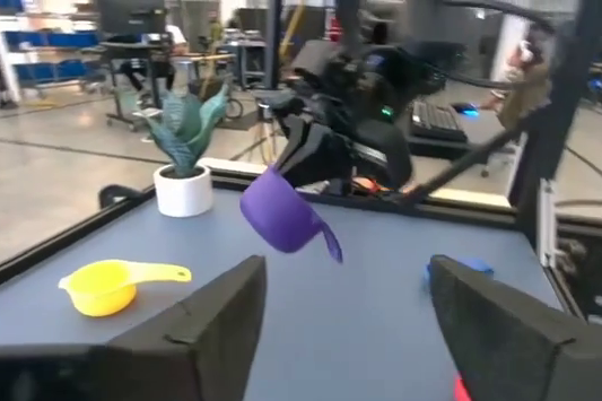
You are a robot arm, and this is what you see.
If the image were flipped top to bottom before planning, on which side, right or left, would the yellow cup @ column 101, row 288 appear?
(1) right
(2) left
2
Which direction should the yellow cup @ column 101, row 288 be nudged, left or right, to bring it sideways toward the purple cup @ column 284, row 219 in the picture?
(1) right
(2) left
1
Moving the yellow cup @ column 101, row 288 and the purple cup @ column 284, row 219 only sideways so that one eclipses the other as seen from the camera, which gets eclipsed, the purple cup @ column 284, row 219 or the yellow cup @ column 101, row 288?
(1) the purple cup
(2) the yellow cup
2
